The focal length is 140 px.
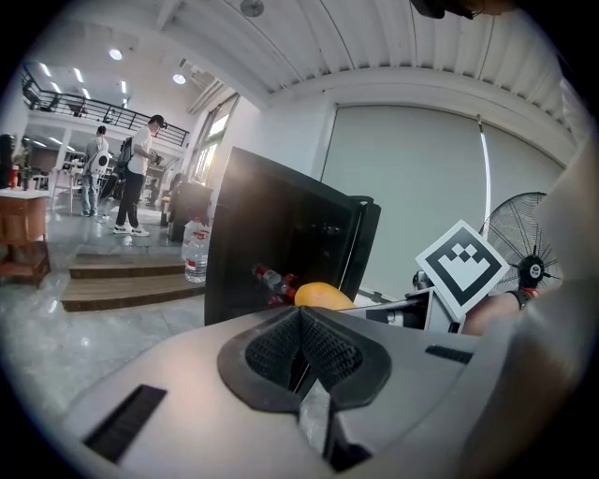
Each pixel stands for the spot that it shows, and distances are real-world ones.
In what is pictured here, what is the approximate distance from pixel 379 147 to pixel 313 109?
3.344 ft

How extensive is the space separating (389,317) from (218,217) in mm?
288

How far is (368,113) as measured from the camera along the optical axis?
138.1 centimetres

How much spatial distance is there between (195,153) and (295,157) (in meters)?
5.001

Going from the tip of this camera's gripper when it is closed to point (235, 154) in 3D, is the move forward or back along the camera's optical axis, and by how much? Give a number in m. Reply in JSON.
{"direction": "forward", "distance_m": 0.120}

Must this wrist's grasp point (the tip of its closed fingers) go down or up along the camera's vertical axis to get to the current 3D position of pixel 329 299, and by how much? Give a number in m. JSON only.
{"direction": "down", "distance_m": 0.029}

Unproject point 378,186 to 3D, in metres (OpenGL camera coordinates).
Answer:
(0.853, 0.541, -1.346)

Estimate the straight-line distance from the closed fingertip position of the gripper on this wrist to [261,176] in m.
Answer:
0.252

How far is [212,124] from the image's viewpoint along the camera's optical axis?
379.5 cm

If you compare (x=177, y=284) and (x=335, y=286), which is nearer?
(x=335, y=286)

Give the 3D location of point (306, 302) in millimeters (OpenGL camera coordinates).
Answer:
(11, -88, -180)

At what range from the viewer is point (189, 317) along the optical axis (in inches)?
36.89

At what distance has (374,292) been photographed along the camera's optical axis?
1.320 meters

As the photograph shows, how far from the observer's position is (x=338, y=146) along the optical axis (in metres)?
1.581

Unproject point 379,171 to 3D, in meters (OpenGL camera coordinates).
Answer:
(0.881, 0.716, -1.339)

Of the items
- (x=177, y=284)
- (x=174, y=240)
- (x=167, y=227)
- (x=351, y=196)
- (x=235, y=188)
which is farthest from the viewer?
(x=167, y=227)

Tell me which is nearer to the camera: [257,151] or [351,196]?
[351,196]

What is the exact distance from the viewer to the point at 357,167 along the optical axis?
4.786 ft

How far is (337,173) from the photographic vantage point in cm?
157.8

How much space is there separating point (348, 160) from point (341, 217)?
145.1cm

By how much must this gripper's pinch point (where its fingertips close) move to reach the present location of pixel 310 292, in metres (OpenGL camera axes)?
(0.008, -0.023, -0.078)

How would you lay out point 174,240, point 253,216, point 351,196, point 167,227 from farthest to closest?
point 167,227 → point 174,240 → point 253,216 → point 351,196

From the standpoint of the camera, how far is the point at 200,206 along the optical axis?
1.968m

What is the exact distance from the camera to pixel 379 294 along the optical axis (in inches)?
50.85

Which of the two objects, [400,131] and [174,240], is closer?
[400,131]

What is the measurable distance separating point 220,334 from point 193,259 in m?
1.602

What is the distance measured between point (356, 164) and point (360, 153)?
0.483 ft
